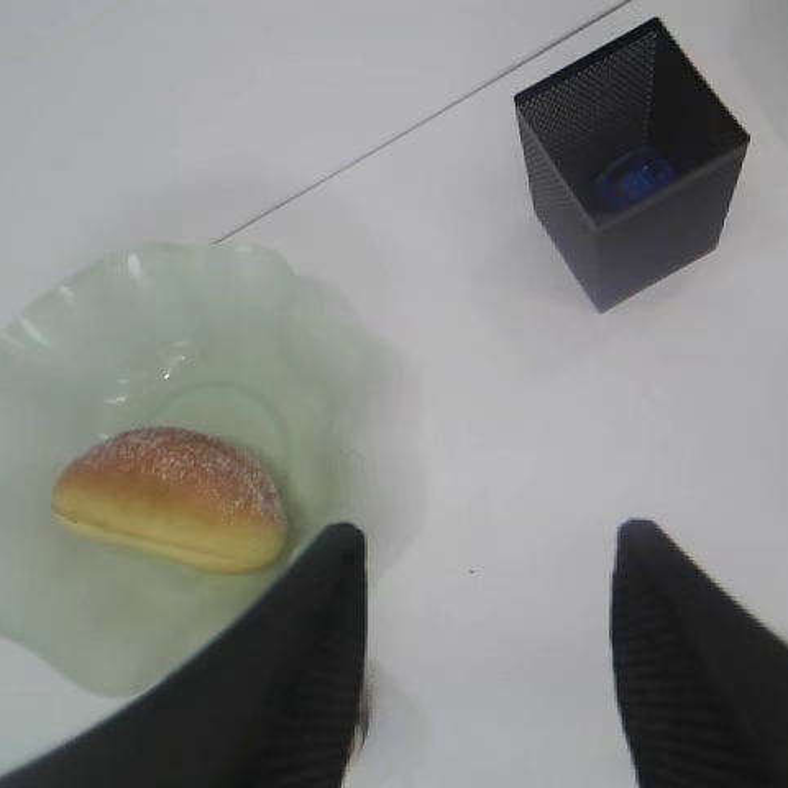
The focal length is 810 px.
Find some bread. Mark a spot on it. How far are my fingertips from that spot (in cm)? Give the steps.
Where the fingertips would meet: at (487, 579), depth: about 12.0 cm
Bread: at (166, 491), depth: about 36.8 cm
Forward = object depth - fingertip depth = 36.8 - 12.0 = 24.8 cm
Right of the fingertips: about -14.1 cm
Down from the fingertips: about 2.5 cm
Total distance = sqrt(forward^2 + right^2 + down^2) = sqrt(24.8^2 + (-14.1)^2 + 2.5^2) = 28.6 cm
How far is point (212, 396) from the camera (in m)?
0.444
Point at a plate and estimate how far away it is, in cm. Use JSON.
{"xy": [235, 348], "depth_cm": 44.1}
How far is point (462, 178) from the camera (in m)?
0.461
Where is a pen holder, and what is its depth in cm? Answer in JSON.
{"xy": [632, 148], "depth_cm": 43.1}
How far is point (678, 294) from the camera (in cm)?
42.1
